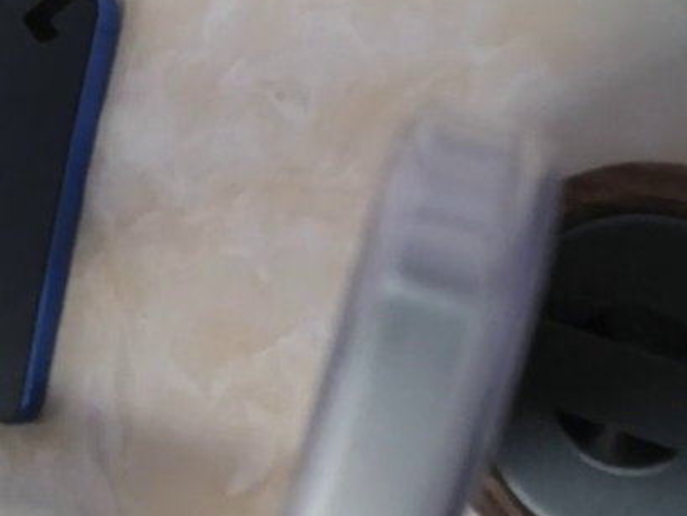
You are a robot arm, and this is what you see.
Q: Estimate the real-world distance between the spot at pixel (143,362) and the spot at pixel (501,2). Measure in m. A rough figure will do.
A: 0.14
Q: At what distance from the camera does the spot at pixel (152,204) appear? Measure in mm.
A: 251
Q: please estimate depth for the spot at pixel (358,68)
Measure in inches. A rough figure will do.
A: 9
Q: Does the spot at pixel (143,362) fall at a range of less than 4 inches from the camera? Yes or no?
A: No
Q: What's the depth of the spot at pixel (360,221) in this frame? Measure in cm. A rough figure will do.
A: 22
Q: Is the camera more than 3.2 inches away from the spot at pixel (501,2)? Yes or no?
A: Yes
